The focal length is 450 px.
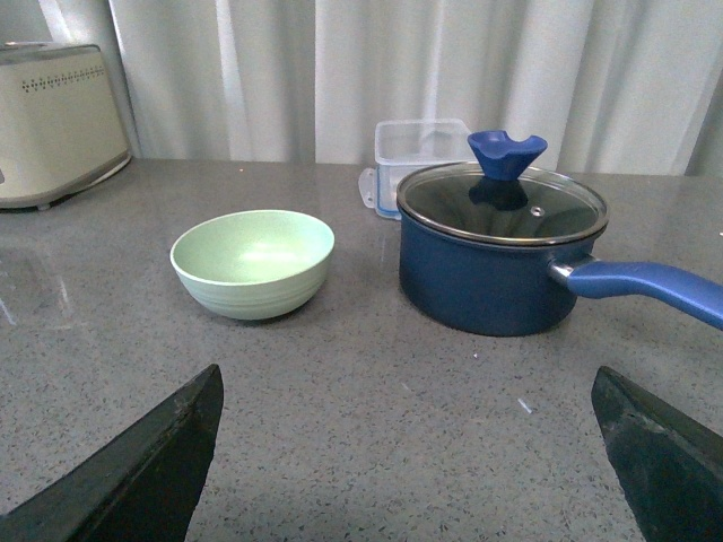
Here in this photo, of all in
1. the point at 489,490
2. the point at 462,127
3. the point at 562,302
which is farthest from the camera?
the point at 462,127

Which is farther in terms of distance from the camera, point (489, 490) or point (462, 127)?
point (462, 127)

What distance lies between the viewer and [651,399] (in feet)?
0.282

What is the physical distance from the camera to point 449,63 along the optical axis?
645mm

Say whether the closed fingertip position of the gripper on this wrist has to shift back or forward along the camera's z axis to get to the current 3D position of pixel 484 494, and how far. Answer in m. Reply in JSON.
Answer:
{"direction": "forward", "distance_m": 0.139}

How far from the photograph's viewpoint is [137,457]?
70mm

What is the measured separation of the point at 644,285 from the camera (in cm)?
25.9

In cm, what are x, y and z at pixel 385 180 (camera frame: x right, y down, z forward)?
(2.8, -11.5, 53.6)

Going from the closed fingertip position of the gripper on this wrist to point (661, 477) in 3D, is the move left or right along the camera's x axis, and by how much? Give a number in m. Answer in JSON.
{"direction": "right", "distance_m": 0.046}

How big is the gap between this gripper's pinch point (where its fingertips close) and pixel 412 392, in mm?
214

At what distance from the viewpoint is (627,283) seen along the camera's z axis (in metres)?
0.268

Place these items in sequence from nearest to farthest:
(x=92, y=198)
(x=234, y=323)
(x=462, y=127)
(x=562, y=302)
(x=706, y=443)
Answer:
1. (x=706, y=443)
2. (x=562, y=302)
3. (x=234, y=323)
4. (x=92, y=198)
5. (x=462, y=127)

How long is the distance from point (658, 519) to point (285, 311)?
11.69 inches

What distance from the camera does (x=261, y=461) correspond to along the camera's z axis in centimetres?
25.8

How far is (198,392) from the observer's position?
0.087m

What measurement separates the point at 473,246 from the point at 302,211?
0.310m

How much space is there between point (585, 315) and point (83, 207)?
613 millimetres

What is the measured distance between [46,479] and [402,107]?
651mm

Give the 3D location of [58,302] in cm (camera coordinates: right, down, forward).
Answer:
(-27.4, 2.3, 40.2)

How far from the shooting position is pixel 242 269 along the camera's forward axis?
420 millimetres

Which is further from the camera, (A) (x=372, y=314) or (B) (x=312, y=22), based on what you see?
(B) (x=312, y=22)

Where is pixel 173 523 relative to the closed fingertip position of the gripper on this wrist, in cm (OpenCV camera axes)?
(-4.1, 2.1, -2.1)

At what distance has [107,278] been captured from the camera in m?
0.436

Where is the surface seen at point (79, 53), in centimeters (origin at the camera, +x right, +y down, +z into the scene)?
(-39.3, -31.1, 62.1)

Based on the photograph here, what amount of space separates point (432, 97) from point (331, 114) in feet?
0.520

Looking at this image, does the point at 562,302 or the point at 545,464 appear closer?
the point at 545,464

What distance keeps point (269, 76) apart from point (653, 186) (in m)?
0.600
